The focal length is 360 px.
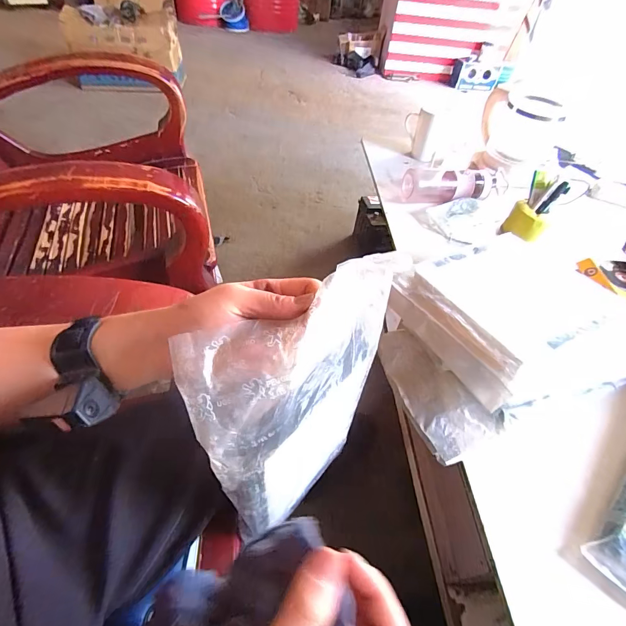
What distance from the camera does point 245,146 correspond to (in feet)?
6.805

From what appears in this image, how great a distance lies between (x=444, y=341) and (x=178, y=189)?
1.794 feet

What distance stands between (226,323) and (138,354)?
0.268 ft

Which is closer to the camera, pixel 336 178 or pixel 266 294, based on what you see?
pixel 266 294

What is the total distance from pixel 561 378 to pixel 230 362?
52.1 cm

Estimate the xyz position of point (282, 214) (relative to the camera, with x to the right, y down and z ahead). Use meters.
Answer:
(-0.144, -0.468, 1.727)

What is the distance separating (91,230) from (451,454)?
1.036 m

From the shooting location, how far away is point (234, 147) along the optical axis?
204.4 centimetres

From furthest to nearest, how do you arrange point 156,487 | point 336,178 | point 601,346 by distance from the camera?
1. point 336,178
2. point 601,346
3. point 156,487

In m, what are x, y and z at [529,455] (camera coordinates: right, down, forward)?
(0.285, 0.188, 0.477)

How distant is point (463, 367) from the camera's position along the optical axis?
0.451 m

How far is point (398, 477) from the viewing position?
870 mm

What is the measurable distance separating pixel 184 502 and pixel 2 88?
3.982ft

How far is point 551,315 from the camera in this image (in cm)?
58.5

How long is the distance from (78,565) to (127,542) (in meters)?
0.046

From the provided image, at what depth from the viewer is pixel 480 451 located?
1.566 feet

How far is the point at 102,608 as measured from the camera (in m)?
0.353

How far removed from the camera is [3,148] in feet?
3.427

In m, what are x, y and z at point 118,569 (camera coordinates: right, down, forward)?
(-0.206, 0.272, 0.383)

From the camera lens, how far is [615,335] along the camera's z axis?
56.9 cm

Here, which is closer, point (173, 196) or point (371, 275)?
point (371, 275)

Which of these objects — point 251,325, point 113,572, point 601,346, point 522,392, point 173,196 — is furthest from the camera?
point 173,196

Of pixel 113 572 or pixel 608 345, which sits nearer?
pixel 113 572
